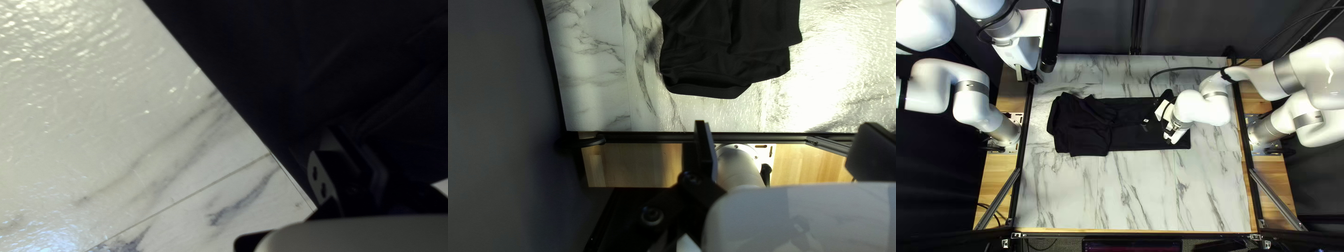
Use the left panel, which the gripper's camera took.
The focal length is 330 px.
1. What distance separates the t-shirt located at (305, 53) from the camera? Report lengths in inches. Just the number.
7.2
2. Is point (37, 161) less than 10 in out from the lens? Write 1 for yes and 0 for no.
1
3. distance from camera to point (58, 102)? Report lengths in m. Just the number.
0.196
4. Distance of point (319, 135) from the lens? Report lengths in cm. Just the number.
20.4
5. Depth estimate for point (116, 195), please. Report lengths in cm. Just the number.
23.2
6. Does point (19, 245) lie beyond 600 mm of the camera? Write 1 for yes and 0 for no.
0
